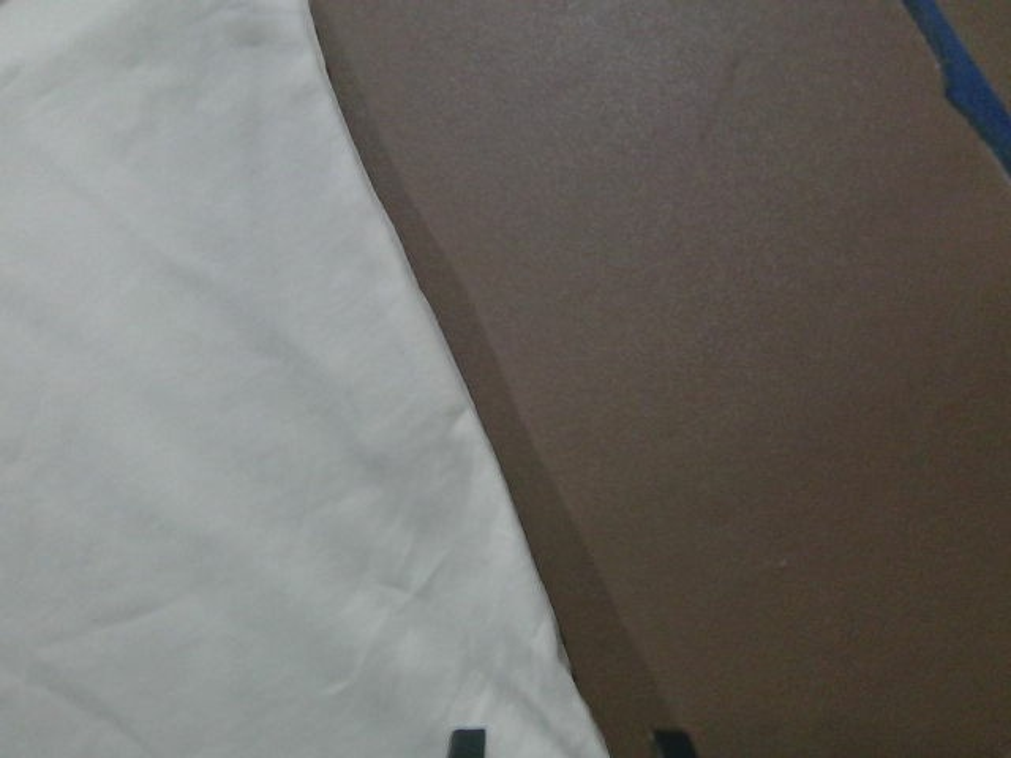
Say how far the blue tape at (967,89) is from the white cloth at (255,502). 21.0 cm
